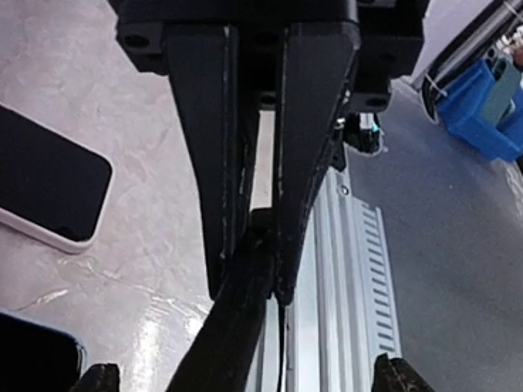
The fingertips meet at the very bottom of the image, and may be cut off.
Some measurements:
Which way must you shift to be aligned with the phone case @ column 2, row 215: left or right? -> left
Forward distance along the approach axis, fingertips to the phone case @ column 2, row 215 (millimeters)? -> about 152 millimeters
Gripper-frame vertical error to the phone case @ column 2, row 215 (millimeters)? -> 67 millimeters down
